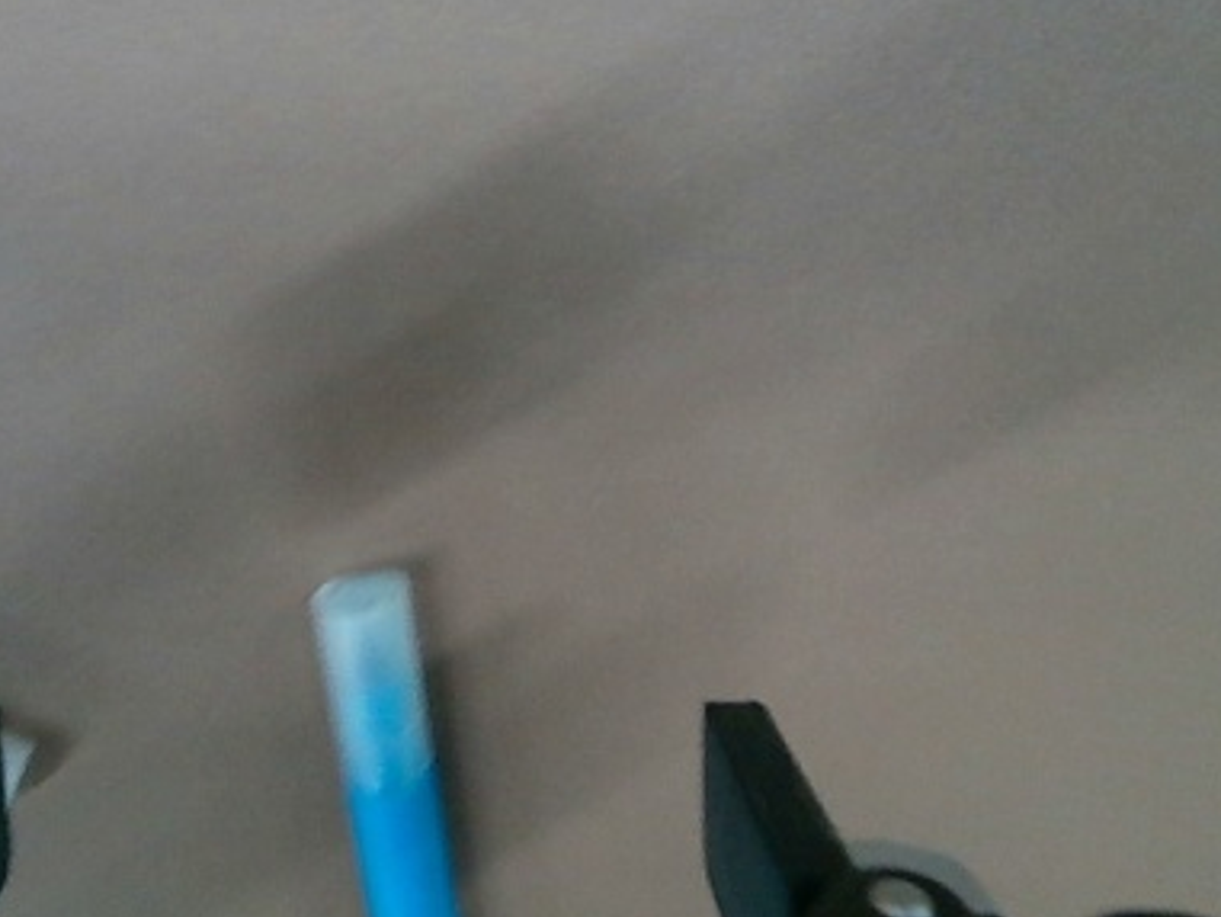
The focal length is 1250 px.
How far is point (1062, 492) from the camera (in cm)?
20.8
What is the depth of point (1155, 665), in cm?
21.9
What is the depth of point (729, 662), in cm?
21.6
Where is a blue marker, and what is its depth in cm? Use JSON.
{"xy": [405, 822], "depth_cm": 21.0}
